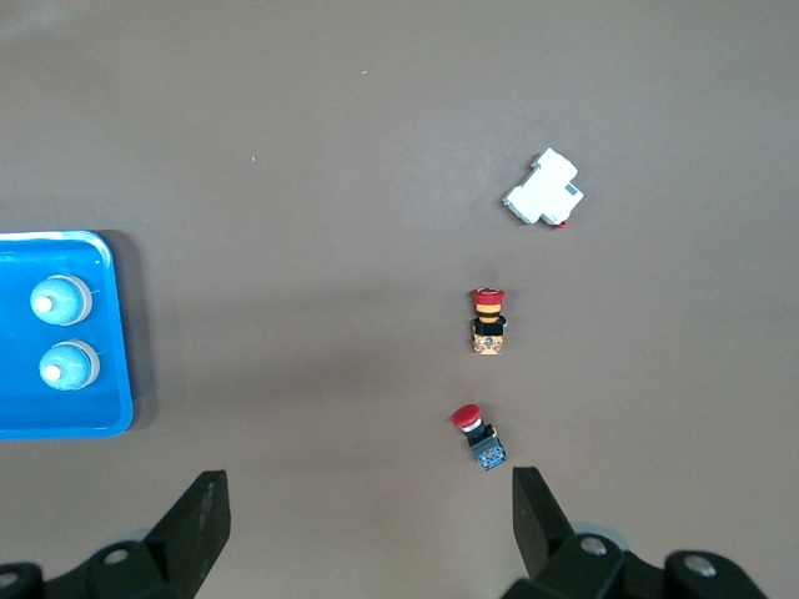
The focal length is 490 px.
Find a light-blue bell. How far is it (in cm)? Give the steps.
Position in the image: (59, 298)
Edges: (61, 275), (61, 325)
Apparent size = 325 − 275 = 50 px
True size ≈ 6.1 cm
Depth = focal length × true size / apparent size = 490 × 6.1 / 50 = 59.8 cm
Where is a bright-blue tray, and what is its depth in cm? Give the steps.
Position in the image: (38, 411)
Edges: (66, 231), (66, 437)
Apparent size = 437 − 231 = 206 px
True size ≈ 26.6 cm
Depth = focal length × true size / apparent size = 490 × 26.6 / 206 = 63.3 cm
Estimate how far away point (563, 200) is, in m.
0.547
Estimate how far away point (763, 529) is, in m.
0.637
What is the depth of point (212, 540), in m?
0.137
